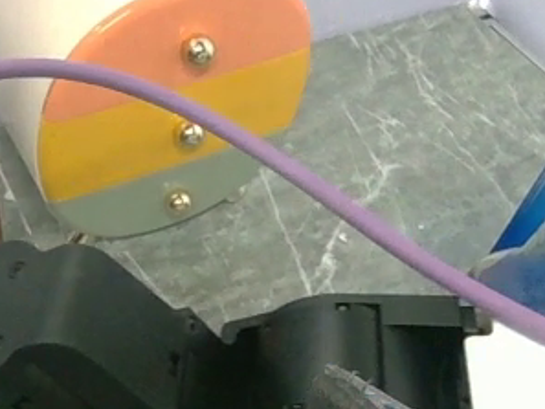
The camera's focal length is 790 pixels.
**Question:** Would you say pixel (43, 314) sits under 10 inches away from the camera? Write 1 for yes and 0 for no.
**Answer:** 1

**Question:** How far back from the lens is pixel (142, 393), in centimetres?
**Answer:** 22 centimetres

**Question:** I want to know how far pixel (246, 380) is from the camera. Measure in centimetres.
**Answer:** 26 centimetres

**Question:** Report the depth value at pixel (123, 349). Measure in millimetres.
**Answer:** 221 millimetres

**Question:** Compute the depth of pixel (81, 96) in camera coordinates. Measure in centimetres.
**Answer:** 53 centimetres

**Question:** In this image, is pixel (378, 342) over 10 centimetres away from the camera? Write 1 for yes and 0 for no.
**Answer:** 1

